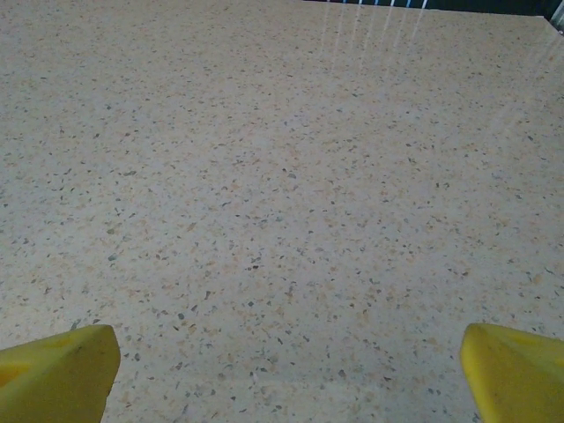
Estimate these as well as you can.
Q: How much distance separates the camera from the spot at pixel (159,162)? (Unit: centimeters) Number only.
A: 22.3
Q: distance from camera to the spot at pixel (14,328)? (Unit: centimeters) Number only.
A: 15.4
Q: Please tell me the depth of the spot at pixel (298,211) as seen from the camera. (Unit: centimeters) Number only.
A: 20.5
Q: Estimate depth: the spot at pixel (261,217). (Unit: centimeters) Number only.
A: 20.1
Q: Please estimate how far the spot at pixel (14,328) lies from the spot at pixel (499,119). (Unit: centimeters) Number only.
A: 34.5
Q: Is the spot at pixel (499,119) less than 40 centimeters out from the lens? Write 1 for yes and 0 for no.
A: 1
